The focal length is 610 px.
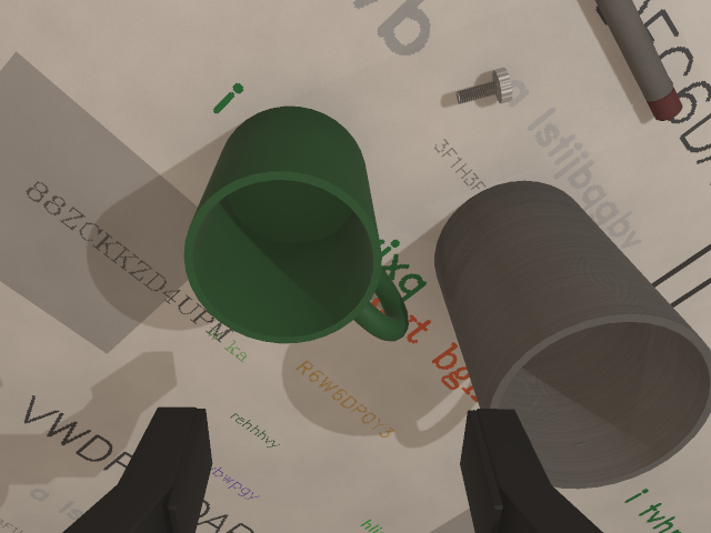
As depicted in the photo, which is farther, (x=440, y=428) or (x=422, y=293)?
(x=440, y=428)

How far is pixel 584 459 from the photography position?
0.240 metres

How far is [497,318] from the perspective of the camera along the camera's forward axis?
22.1cm

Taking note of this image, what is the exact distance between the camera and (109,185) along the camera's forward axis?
0.282 meters

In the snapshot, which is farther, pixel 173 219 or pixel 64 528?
pixel 64 528

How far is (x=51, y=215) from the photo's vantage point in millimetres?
288

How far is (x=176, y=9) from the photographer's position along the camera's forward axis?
0.247 metres

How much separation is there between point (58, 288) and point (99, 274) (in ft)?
0.076

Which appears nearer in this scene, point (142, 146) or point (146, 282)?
point (142, 146)

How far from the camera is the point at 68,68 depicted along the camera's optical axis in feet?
0.839

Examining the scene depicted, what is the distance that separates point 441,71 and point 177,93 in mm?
115

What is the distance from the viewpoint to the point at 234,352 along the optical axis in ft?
1.092

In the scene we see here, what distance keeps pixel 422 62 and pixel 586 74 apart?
7.3 cm

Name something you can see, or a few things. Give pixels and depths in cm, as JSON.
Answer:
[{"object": "bolt", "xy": [489, 89], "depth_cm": 25.9}, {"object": "mug", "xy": [291, 234], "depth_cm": 29.5}]

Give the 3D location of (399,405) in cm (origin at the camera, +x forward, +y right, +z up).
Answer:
(35.8, 2.6, -8.2)

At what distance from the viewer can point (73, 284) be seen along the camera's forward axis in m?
0.307

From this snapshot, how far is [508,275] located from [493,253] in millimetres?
19

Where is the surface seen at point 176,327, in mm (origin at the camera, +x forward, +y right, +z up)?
(323, -95, -32)
